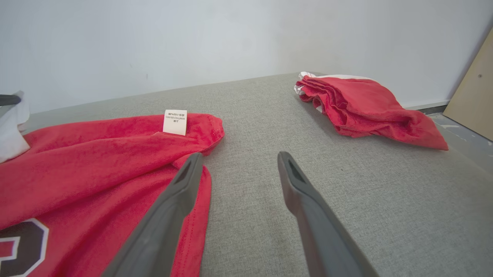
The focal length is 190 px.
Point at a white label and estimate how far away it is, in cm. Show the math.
Position in the image: (175, 115)
Edge pixels: (163, 121), (186, 122)
Size in pixels = √((186 − 163)² + (122 − 121)²) = 23 px
Actual size ≈ 2.6 cm
Distance from the camera = focal length × actual size ÷ size in pixels = 190 × 2.6 ÷ 23 = 21.5 cm
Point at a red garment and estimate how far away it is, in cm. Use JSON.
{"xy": [84, 183], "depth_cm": 15.5}
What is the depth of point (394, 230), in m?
0.159
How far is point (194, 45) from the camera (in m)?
0.533
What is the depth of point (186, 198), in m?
0.082
